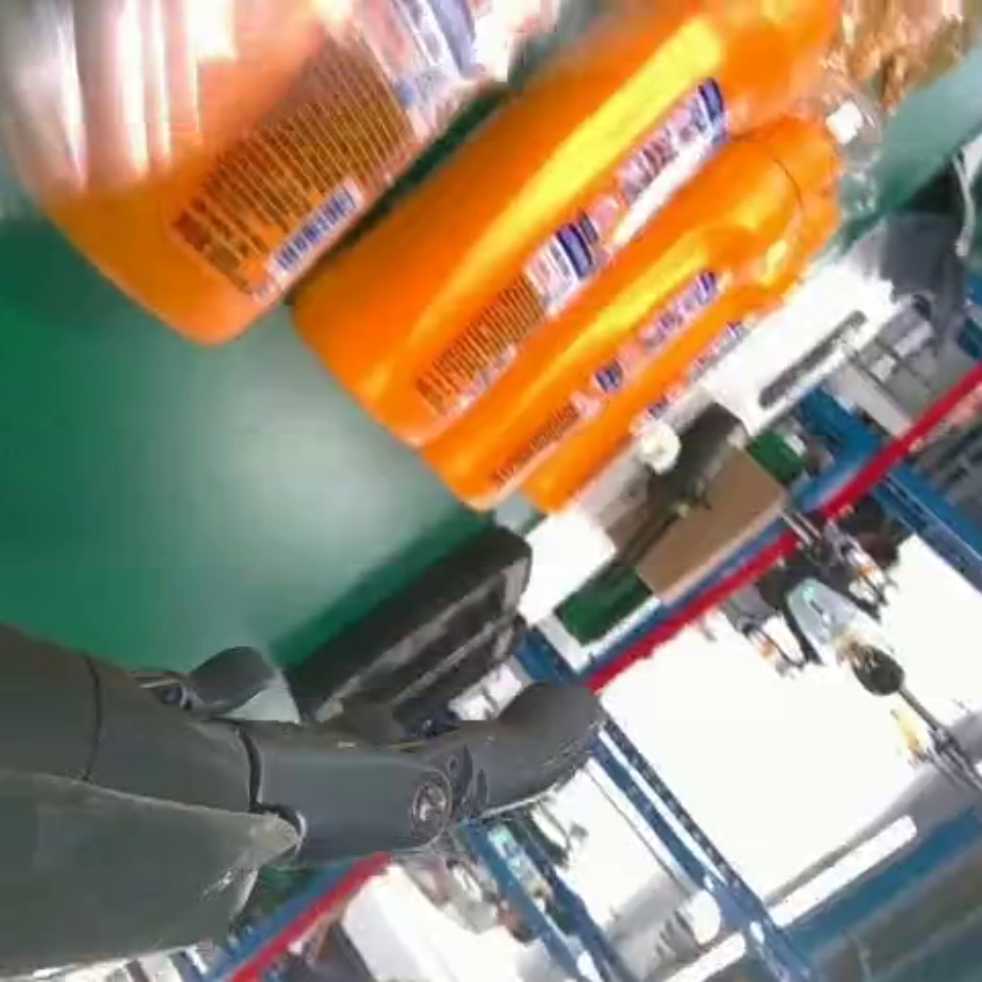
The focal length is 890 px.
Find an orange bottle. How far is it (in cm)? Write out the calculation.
Location: (698, 250)
Endpoints: (454, 491), (826, 129)
Span in the image = sqrt((826 - 454)^2 + (491 - 129)^2) = 519 px
Actual span: about 25.7 cm
Distance from the camera = focal length * actual span / span in the image = 890 * 25.7 / 519 = 44.1 cm
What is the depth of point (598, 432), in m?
0.551
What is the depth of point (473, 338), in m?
0.333
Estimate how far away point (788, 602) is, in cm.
364.4
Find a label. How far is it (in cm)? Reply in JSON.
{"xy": [379, 91], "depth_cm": 20.7}
